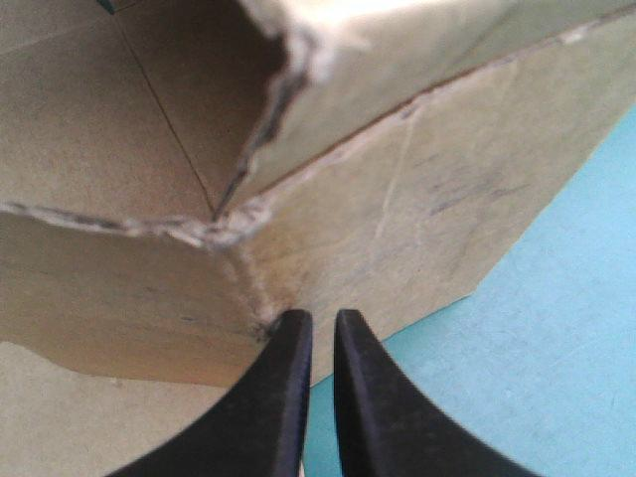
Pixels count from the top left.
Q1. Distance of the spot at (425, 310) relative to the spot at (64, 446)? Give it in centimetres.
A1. 17.1 centimetres

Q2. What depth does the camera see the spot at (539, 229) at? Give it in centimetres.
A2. 26.1 centimetres

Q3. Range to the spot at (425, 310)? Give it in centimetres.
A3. 22.7 centimetres

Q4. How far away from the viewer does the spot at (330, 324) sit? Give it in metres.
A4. 0.154 metres

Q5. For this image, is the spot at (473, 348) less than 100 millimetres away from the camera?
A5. No

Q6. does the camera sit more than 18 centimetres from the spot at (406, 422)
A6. No

